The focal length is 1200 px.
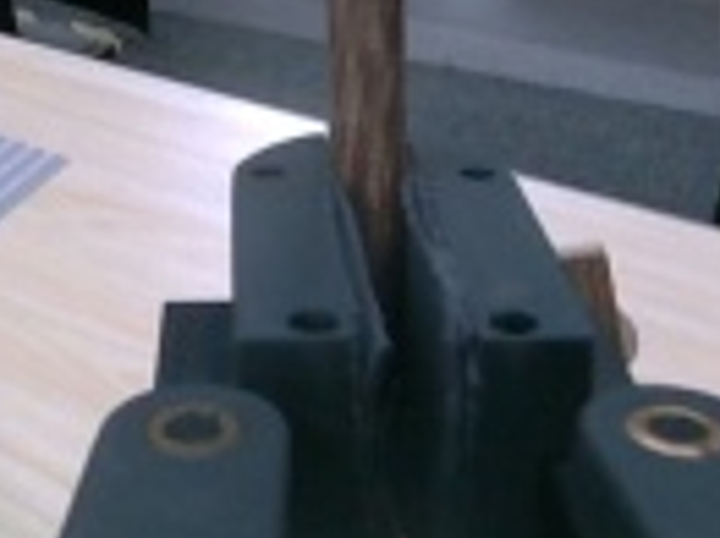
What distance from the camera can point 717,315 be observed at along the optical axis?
460 millimetres

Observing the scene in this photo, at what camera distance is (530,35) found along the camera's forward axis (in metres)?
1.88

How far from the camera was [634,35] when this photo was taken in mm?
1841

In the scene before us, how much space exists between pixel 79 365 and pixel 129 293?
0.04 m

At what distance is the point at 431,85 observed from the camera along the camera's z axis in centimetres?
182.1

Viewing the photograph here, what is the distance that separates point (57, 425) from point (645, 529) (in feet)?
1.26

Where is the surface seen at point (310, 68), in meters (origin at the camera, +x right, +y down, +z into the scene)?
(-0.080, -0.318, 1.868)

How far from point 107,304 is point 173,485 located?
420mm

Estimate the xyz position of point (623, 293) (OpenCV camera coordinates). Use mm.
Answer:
(100, 8, 472)

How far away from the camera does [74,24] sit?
187.3 cm

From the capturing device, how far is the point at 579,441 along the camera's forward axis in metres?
0.08

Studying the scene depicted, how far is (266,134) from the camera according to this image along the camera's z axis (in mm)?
565

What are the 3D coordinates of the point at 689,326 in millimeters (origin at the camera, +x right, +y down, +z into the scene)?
(121, 20, 457)

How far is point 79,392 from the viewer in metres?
0.44

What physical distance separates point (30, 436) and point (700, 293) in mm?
256

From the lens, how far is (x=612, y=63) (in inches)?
70.53
